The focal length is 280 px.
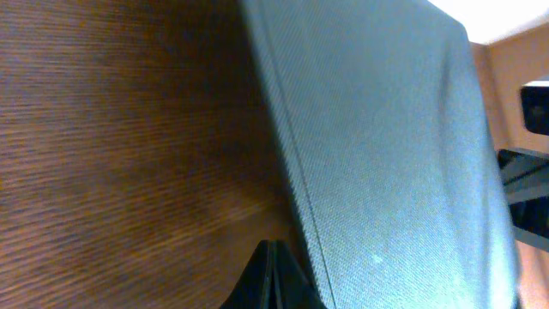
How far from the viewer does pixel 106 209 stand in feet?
0.375

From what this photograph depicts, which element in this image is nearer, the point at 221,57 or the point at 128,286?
the point at 128,286

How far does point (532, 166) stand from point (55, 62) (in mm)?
304

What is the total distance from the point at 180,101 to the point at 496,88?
35.84 inches

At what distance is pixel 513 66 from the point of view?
72.7cm

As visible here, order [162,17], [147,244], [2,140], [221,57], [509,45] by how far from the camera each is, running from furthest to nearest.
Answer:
[509,45] > [221,57] > [162,17] > [147,244] > [2,140]

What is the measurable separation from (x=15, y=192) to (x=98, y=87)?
0.166 ft

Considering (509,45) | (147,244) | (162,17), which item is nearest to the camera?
(147,244)

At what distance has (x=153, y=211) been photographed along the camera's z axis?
0.126 m

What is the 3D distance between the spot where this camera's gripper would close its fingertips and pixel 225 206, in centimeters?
6.1

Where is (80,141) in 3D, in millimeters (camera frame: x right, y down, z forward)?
(-80, -6, 113)

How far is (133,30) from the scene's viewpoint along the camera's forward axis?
135 mm

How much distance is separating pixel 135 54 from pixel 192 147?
0.171 feet

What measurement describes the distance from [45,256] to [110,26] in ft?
0.330

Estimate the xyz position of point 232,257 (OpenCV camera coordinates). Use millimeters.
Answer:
(-23, 55, 148)

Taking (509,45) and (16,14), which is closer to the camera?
(16,14)

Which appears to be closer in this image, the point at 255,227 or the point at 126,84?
the point at 126,84

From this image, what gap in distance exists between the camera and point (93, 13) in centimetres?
12.4

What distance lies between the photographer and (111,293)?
11.0 cm

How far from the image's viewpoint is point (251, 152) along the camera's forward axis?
6.64 inches

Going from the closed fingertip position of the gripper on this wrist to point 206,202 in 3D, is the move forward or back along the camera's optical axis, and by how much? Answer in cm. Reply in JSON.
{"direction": "forward", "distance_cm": 4.8}

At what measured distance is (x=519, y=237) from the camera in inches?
8.24

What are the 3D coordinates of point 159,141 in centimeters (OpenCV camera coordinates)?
(-5.6, -0.7, 13.4)

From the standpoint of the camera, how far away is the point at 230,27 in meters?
0.176

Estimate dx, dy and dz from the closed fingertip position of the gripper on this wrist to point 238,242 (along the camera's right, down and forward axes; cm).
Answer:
(-1.9, 1.4, 5.7)

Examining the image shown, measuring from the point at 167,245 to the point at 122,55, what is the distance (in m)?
0.091

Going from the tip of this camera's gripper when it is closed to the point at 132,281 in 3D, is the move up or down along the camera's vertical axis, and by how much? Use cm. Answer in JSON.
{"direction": "down", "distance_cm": 1.9}
